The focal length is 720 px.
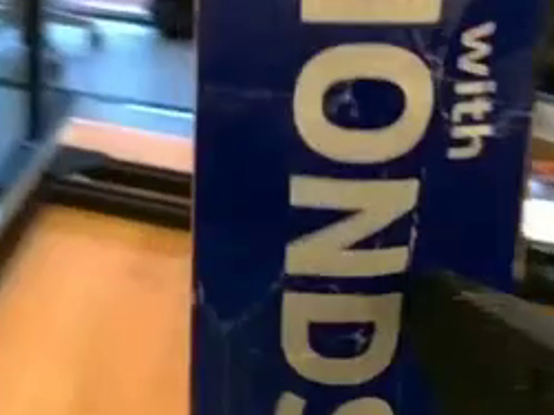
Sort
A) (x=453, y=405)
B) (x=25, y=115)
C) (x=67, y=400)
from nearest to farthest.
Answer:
1. (x=453, y=405)
2. (x=67, y=400)
3. (x=25, y=115)

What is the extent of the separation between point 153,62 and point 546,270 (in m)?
2.601

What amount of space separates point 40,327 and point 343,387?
1.536ft

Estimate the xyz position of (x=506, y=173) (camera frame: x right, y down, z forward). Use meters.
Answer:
(0.032, -0.005, 0.114)

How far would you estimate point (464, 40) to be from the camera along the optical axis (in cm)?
10.9

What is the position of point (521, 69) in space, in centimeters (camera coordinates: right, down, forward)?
(3.4, -2.0, 11.1)

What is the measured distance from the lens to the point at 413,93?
0.361ft

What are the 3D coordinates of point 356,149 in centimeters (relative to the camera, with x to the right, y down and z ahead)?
(1.1, -0.9, 11.1)

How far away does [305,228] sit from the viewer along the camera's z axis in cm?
11.4

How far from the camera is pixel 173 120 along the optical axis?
105.18 inches

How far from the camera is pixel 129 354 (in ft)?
1.771

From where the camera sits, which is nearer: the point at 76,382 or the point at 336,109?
the point at 336,109

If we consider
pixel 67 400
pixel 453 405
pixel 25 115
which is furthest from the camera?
pixel 25 115

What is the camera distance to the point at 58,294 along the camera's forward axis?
1.893 ft

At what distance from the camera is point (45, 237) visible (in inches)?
24.93

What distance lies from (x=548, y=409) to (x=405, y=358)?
0.036 m

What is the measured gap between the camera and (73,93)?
8.958ft

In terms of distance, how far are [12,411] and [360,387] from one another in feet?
1.370

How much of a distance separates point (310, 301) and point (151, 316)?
0.479 metres

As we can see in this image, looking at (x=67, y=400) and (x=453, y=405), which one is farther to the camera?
(x=67, y=400)

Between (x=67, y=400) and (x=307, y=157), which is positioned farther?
(x=67, y=400)

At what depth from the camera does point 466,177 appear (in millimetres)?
114
